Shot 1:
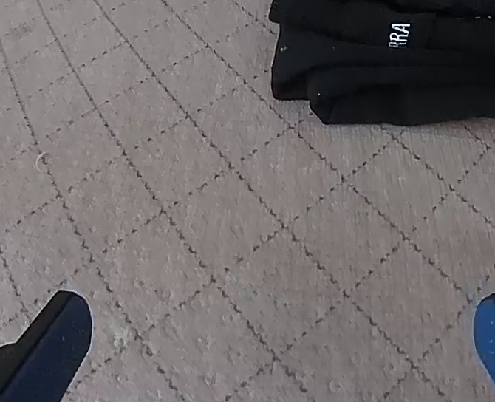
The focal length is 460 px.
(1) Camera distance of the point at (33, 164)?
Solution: About 0.193 metres from the camera.
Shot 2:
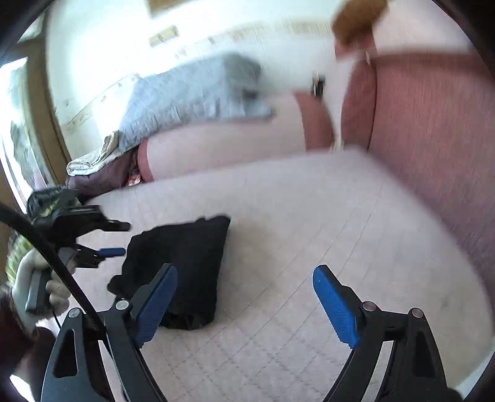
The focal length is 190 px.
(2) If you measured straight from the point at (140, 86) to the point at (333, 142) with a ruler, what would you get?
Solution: I'd say 0.926 metres.
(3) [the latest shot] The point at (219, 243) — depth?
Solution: About 0.289 metres from the camera.
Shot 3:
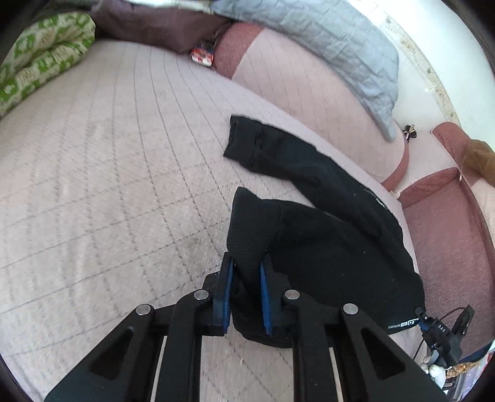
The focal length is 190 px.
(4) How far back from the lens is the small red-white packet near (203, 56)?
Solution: It's 0.384 metres away.
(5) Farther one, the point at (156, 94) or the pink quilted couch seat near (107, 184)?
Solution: It's the point at (156, 94).
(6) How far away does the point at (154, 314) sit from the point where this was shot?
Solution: Roughly 0.066 metres from the viewpoint.
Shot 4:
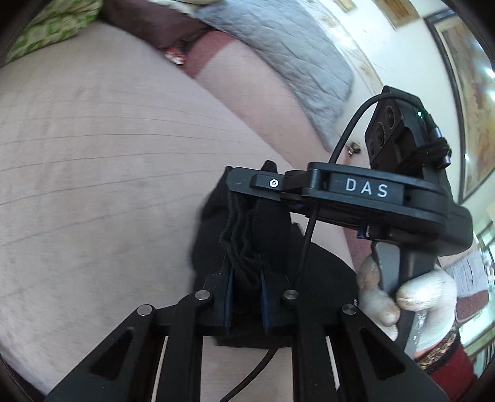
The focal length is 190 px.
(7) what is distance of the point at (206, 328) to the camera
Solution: Estimated at 0.063 metres.
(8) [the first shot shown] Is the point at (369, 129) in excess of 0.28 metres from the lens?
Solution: no
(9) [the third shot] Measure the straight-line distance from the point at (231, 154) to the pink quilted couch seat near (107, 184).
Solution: ~0.164 metres
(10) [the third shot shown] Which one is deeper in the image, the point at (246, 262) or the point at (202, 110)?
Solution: Probably the point at (202, 110).
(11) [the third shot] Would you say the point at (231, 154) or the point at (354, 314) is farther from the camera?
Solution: The point at (231, 154) is more distant.
